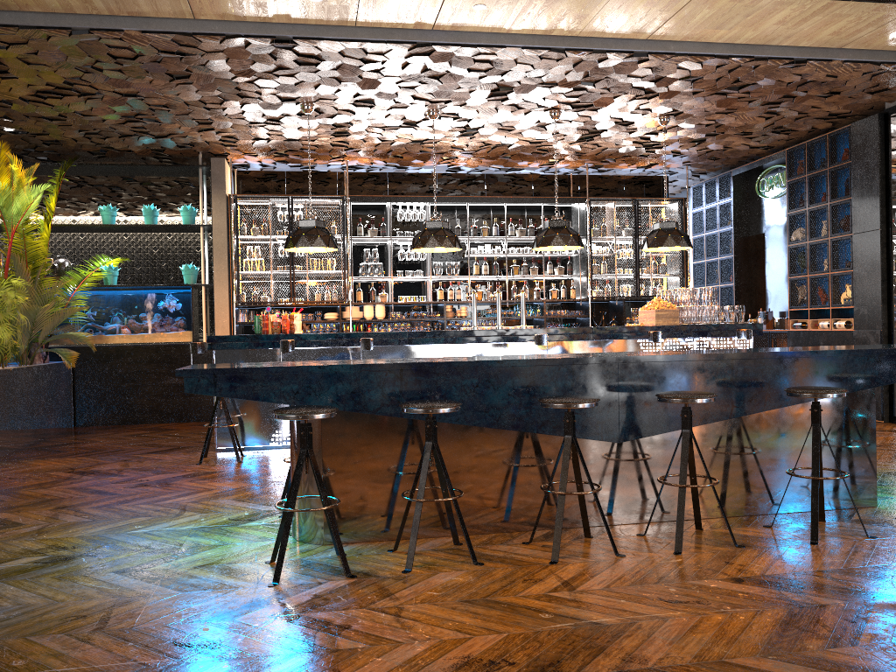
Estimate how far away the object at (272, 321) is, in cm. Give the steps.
Edge pixels: (270, 308), (270, 334)
Actual span ≈ 28.1 cm
Span in pixels = 334 − 308 = 26 px
Focal length ≈ 780 px
Depth = focal length × actual span / span in pixels = 780 × 28.1 / 26 = 843.0 cm
